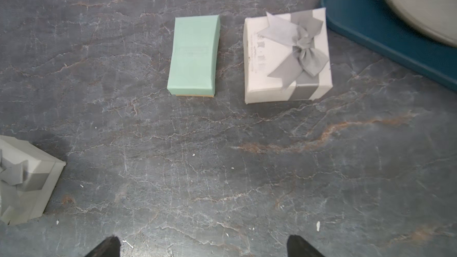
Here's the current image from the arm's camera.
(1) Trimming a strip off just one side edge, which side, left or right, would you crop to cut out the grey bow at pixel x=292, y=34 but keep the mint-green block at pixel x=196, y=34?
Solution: right
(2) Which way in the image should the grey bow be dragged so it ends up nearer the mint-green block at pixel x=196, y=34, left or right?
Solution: left
